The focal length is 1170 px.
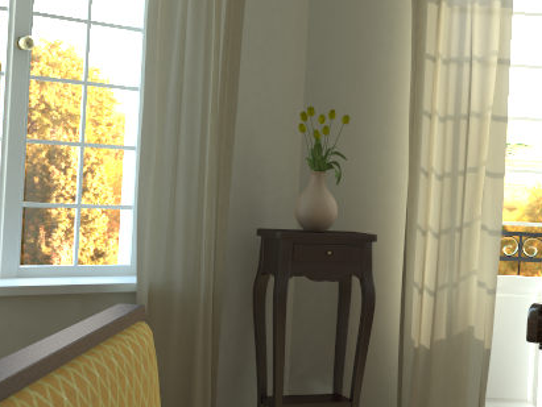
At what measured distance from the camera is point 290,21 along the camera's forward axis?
19.8 ft

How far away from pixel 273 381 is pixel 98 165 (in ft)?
4.35

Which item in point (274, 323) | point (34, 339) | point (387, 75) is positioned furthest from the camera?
point (387, 75)

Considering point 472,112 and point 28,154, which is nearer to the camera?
point 28,154

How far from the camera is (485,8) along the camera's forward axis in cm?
584

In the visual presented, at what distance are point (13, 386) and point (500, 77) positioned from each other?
4.62 m

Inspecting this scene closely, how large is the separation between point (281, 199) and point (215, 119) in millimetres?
720

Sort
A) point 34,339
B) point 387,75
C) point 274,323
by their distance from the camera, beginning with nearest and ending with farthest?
point 34,339, point 274,323, point 387,75

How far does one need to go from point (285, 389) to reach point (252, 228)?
875mm

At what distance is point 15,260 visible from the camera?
5.44 metres

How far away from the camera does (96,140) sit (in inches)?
225

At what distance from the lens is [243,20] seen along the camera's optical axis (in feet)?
18.3

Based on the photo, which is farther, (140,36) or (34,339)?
(140,36)

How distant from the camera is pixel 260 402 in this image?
19.0 ft

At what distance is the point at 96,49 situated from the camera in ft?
18.6

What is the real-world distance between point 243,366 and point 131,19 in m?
1.80

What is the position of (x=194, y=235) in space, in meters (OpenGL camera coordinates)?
(-0.35, -0.14, -5.46)

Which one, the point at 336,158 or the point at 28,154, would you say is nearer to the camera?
the point at 28,154

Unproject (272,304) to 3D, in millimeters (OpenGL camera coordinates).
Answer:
(11, -518, -6037)

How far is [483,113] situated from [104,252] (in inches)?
78.6

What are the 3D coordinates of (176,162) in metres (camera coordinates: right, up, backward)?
(-0.43, 0.19, -5.41)

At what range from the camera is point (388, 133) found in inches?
239

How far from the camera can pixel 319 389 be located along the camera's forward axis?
241 inches
